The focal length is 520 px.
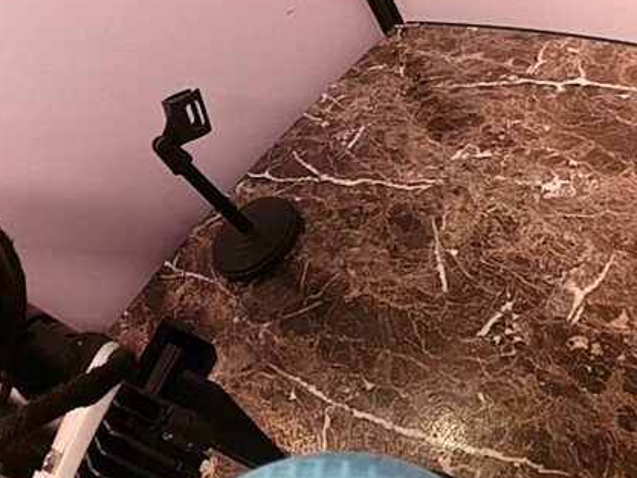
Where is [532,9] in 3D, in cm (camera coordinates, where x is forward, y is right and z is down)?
(61.4, 27.9, -31.0)

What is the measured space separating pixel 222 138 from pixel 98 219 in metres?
0.205

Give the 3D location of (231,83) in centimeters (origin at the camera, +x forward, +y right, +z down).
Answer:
(70.5, -12.3, -21.7)

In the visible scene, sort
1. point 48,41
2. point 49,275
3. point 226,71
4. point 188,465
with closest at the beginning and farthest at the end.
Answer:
point 188,465, point 48,41, point 49,275, point 226,71

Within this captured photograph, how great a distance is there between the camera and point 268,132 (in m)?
0.765

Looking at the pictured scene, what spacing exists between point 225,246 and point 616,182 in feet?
1.361

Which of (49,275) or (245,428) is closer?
(245,428)

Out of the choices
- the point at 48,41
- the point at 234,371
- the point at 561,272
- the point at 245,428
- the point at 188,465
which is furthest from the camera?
the point at 48,41

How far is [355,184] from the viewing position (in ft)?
1.895

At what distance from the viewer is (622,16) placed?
1.691 feet

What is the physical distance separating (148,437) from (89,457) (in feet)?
0.060

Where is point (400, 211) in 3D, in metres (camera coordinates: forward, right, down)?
(0.514, 0.081, -0.027)

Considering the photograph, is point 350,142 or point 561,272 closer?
point 561,272

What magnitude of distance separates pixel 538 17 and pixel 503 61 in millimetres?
103

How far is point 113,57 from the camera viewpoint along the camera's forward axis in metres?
0.592

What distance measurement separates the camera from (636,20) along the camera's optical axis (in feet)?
1.658

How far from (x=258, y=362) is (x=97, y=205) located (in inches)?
12.55

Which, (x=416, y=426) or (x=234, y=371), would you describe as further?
(x=234, y=371)

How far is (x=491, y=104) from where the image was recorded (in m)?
0.554

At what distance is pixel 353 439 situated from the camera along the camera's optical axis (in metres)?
0.383

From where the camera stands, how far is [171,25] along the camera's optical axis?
62.4 centimetres

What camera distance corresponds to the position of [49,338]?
0.197 metres

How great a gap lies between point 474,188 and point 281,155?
29.1cm
